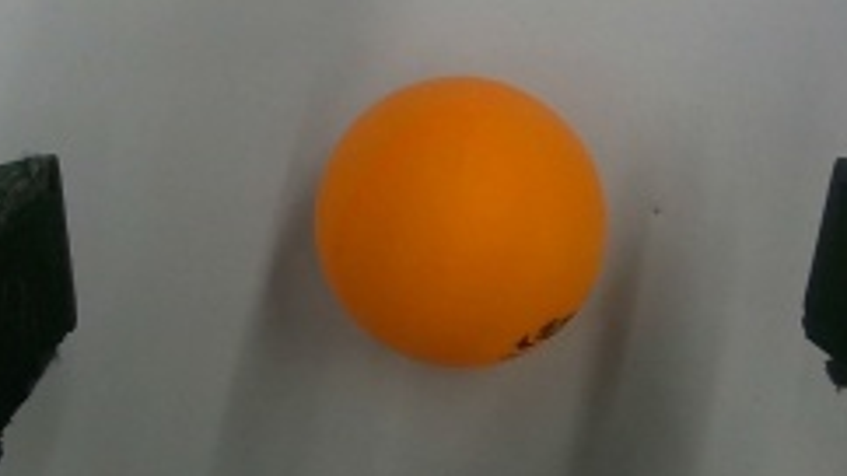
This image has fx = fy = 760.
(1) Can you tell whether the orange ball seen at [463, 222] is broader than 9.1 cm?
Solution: no
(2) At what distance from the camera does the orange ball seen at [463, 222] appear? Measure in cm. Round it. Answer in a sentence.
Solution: Measured from the camera, the orange ball seen at [463, 222] is 9 cm away.
